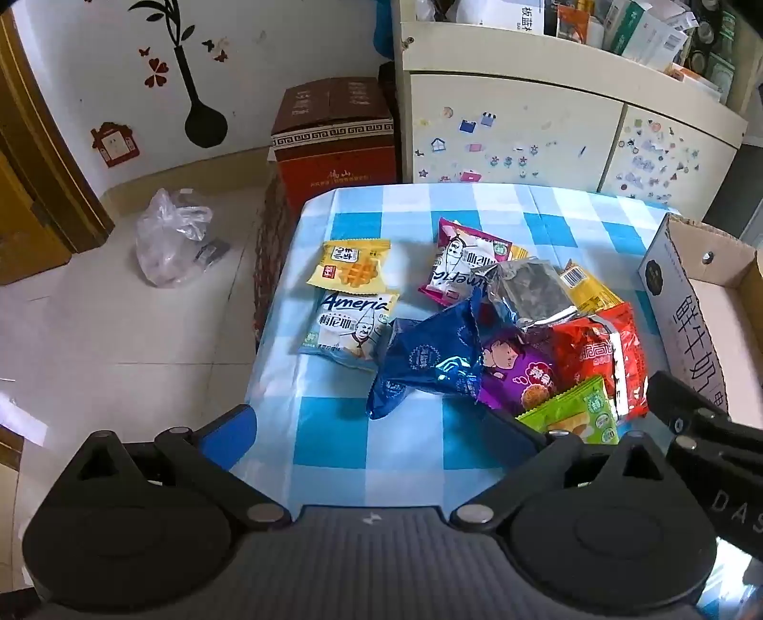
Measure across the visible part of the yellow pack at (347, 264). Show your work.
True size ≈ 5.7 cm
Endpoints: (319, 262), (381, 268)
Size in the image = √((381 − 319)² + (268 − 262)²) = 62 px
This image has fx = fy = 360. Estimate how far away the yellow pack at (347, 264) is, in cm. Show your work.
Distance from the camera = focal length × true size ÷ size in the image = 360 × 5.7 ÷ 62 = 33.1 cm
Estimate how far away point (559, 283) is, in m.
0.25
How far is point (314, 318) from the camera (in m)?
0.31
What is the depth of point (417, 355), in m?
0.22
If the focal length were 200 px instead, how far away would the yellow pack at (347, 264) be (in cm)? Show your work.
Distance from the camera = focal length × true size ÷ size in the image = 200 × 5.7 ÷ 62 = 18.4 cm
